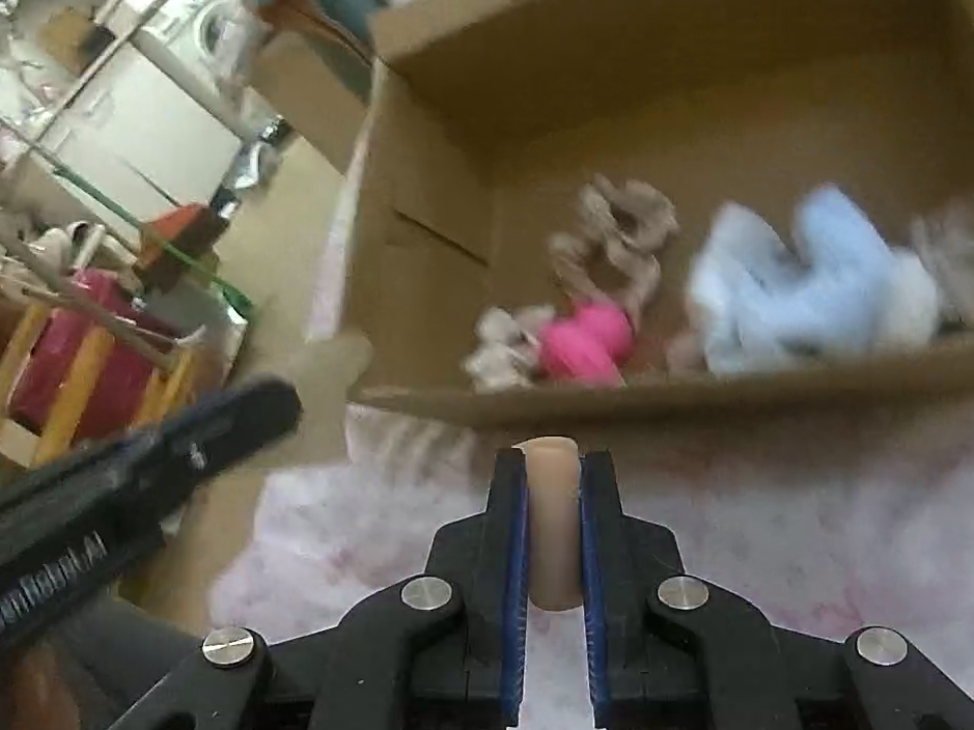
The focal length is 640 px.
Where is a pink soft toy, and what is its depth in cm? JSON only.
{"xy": [581, 346], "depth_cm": 28.0}
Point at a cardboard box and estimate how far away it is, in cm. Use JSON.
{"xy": [777, 29], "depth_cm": 27.8}
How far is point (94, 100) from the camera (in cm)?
200.7
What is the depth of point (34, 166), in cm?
185.4
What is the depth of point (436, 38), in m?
0.30
